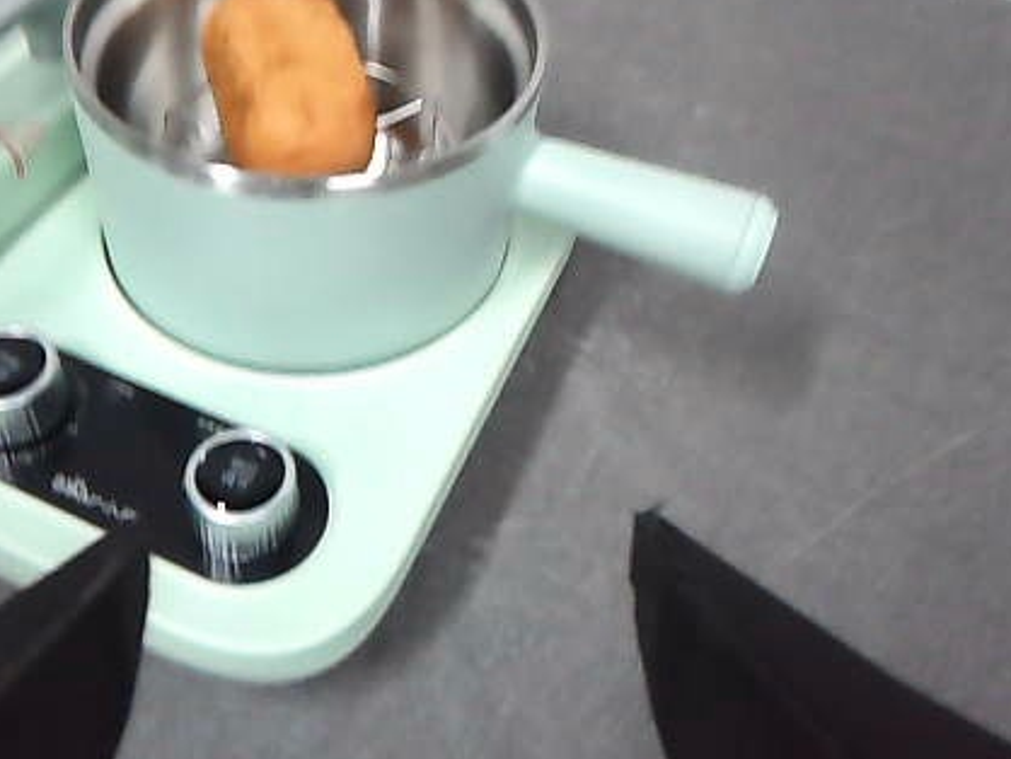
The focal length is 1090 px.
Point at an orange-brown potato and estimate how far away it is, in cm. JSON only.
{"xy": [279, 51], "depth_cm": 36.0}
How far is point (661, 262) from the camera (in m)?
0.354
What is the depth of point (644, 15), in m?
0.645
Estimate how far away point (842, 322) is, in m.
0.482
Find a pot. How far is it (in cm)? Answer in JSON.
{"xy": [279, 271], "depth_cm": 34.1}
